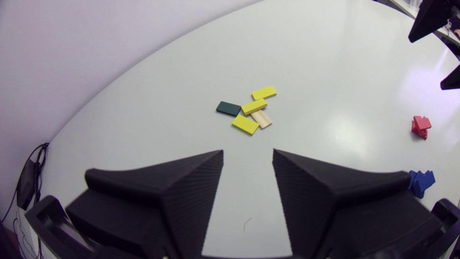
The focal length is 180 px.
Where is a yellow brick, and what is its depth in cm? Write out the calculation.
Location: (241, 122)
Opposite edges: (234, 119), (256, 129)
Size in the image = sqrt((256 - 234)^2 + (129 - 119)^2) = 24 px
Real size: about 4.1 cm
Depth = focal length * real size / size in the image = 180 * 4.1 / 24 = 30.7 cm
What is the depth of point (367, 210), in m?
0.044
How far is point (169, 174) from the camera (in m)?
0.069
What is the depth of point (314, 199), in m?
0.065
